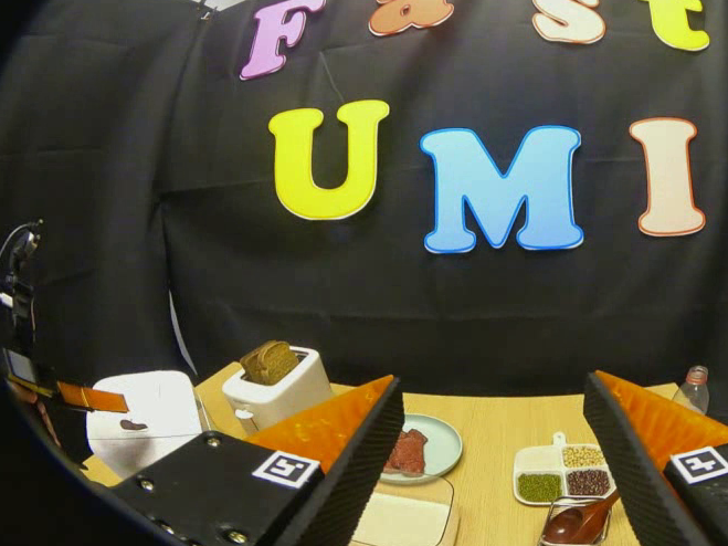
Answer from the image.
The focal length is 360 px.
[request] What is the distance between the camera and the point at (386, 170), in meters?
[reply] about 0.732 m
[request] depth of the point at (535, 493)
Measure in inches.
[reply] about 14.8 in
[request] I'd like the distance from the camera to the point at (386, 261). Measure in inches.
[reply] about 30.4 in
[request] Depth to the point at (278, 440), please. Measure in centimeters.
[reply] about 10.3 cm
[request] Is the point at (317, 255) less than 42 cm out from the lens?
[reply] no
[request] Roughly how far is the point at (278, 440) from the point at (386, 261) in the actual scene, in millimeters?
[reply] about 679 mm
